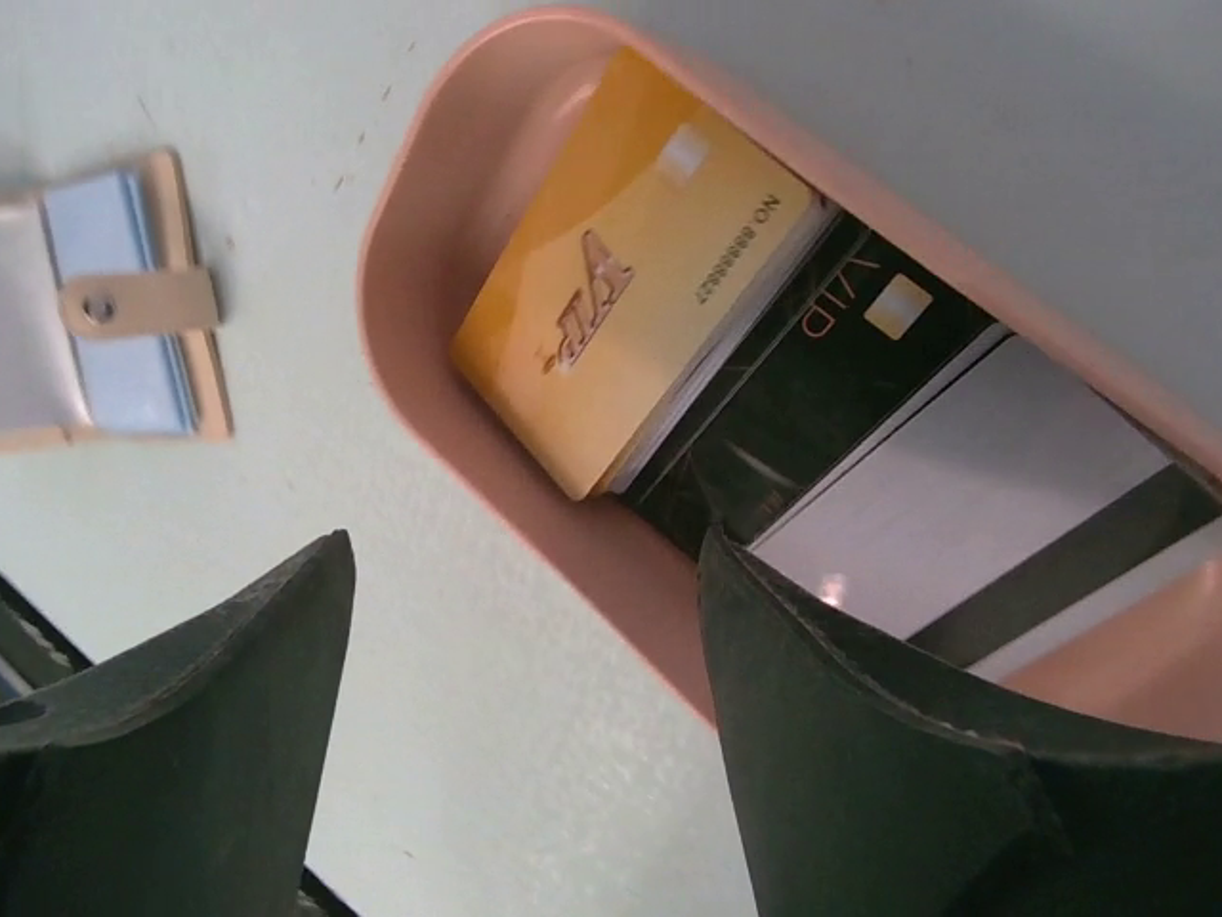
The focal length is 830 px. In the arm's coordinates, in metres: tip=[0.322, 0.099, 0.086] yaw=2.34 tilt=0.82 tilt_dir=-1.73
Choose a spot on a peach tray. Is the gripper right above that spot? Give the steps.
Peach tray: at (1201, 667)
Spot straight below the gripper: (659, 473)
Error right in the image ≈ 0.109 m
Error up in the image ≈ -0.022 m
Image right, in the arm's axes = (cos(yaw), sin(yaw)) = (cos(2.34), sin(2.34)) = (-0.696, 0.718)
Image up, in the arm's axes = (-sin(yaw), cos(yaw)) = (-0.718, -0.696)
Move = error right · image right + error up · image up = 0.109 · (-0.696, 0.718) + (-0.022) · (-0.718, -0.696) = (-0.060, 0.094) m
New position = tip + move = (0.322, 0.099) + (-0.060, 0.094) = (0.262, 0.193) m
Distance to move = √((-0.060)² + 0.094²) = 0.112 m
Lined up (within 0.02 m)? 0.112 ≥ 0.02, so no
